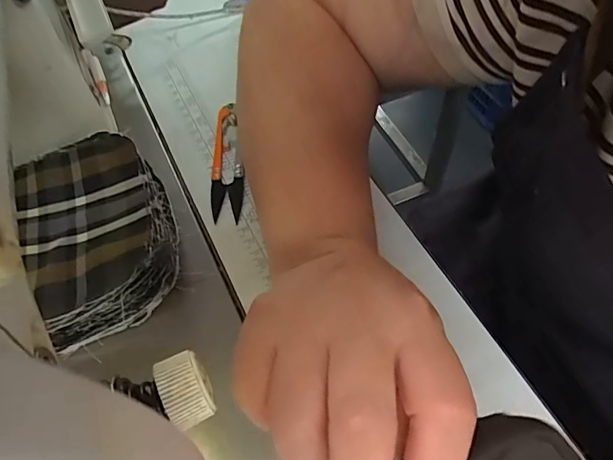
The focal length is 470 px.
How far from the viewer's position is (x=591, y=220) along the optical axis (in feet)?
0.664

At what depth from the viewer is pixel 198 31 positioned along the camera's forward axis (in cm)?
41.4

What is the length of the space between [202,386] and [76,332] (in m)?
0.162

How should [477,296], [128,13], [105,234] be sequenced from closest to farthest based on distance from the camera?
[105,234] < [128,13] < [477,296]

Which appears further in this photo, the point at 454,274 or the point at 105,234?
the point at 454,274

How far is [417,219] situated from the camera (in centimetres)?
49.2

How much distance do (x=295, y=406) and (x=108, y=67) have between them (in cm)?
34.6

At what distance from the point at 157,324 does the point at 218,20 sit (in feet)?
0.898

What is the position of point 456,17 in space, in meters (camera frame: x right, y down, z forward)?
(0.083, -0.118, 0.260)

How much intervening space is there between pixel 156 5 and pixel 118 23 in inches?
1.44

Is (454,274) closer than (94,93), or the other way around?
(94,93)

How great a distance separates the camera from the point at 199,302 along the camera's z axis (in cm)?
29.1

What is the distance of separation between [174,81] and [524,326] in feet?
1.093

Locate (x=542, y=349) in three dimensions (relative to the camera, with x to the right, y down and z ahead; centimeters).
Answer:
(16.4, 8.3, 32.5)

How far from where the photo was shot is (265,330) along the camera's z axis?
0.610ft

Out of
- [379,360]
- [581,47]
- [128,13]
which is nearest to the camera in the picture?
[379,360]

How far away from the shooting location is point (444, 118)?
94.9cm

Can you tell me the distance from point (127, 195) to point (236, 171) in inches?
2.98

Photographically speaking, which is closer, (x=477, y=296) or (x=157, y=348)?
(x=157, y=348)

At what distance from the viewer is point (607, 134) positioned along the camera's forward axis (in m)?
0.217

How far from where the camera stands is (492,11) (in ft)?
0.800

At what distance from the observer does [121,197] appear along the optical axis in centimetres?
28.7

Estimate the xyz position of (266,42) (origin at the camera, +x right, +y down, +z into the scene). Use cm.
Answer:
(-2.5, -11.9, 29.7)
